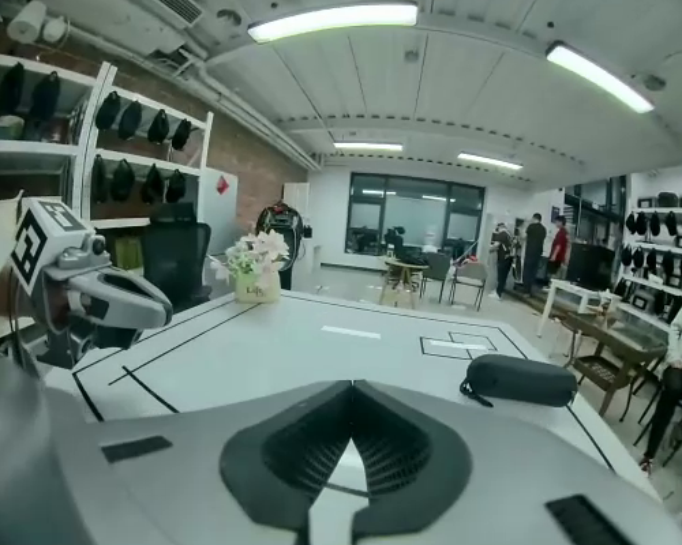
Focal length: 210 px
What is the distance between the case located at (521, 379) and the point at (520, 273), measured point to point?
4.79 m
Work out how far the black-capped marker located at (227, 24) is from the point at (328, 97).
not in the image
